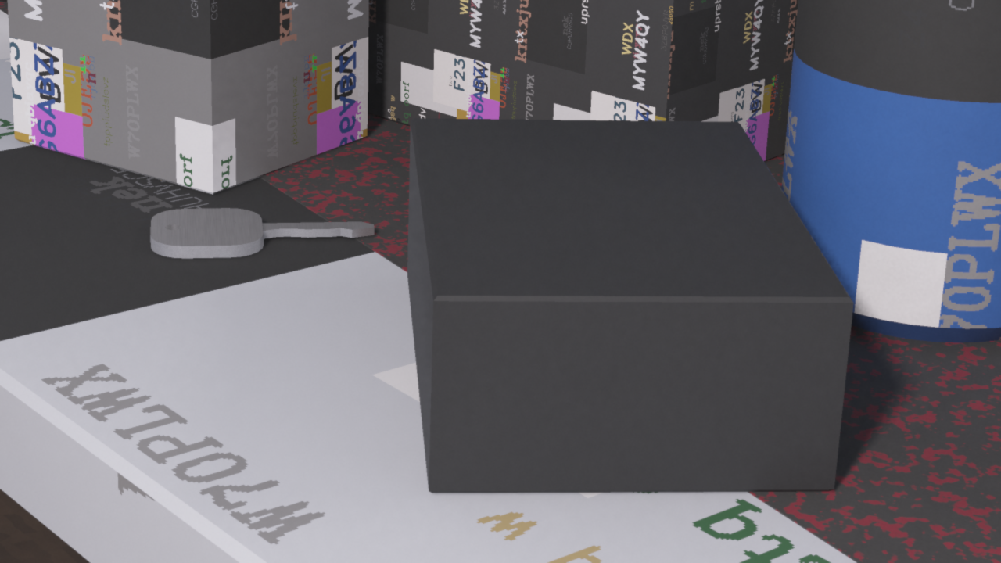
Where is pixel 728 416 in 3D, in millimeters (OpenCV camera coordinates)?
(43, 25, 390)

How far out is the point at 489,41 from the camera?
58.2 cm

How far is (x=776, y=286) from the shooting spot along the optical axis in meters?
0.387

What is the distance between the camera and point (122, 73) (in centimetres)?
55.4

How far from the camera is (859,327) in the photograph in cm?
47.6

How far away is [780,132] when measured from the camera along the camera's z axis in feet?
1.946

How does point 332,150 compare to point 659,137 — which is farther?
point 332,150

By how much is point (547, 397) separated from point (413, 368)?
0.222 feet

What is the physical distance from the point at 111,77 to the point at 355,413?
0.173 metres

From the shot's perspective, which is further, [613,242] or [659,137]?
[659,137]

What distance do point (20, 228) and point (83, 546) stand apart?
126mm

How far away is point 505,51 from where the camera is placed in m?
0.579

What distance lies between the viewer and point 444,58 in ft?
1.951

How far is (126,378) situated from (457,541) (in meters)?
0.098

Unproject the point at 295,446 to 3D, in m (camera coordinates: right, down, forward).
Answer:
(-0.041, 0.033, 0.409)

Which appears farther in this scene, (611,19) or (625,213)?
(611,19)

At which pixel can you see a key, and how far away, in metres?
(233, 232), 0.512 metres

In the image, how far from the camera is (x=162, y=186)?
0.554 m
